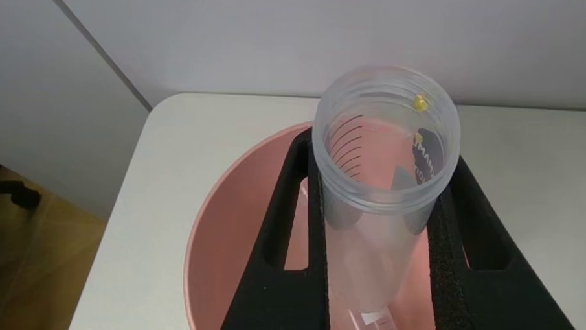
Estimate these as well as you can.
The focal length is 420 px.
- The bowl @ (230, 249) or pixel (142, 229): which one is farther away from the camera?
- Pixel (142, 229) is the more distant one.
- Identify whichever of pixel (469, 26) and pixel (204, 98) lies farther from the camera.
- Pixel (204, 98), I'd say.
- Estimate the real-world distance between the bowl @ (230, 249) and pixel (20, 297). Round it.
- Estimated: 114 cm.
